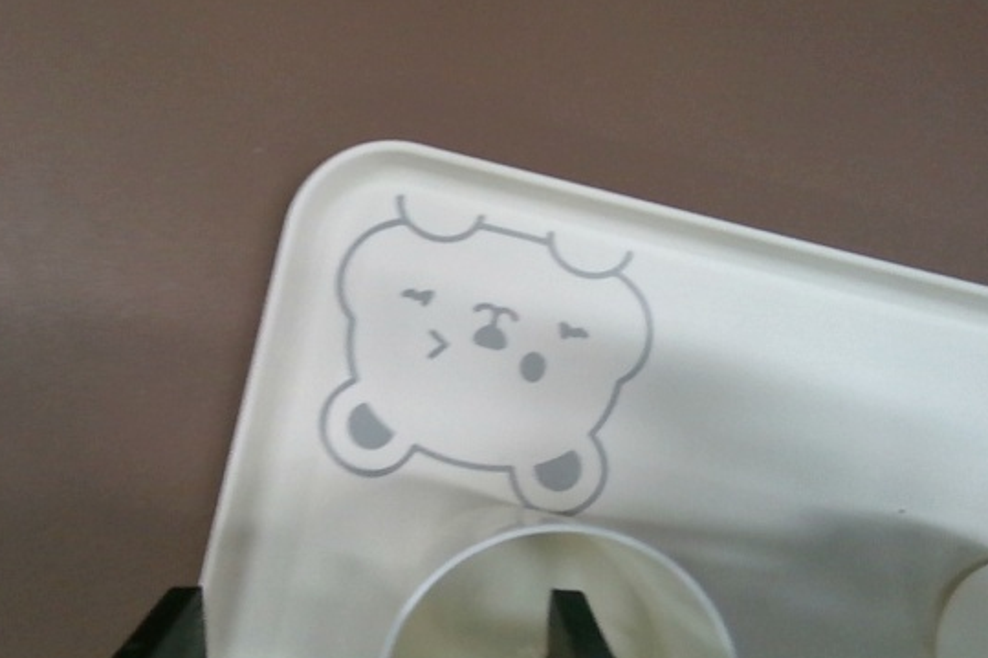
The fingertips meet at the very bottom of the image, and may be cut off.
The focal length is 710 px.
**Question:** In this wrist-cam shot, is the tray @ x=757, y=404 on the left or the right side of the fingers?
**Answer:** right

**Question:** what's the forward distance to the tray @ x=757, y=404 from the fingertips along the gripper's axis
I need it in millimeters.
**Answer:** 71 mm

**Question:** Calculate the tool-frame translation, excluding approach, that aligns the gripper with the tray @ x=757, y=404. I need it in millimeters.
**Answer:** right by 120 mm and up by 45 mm

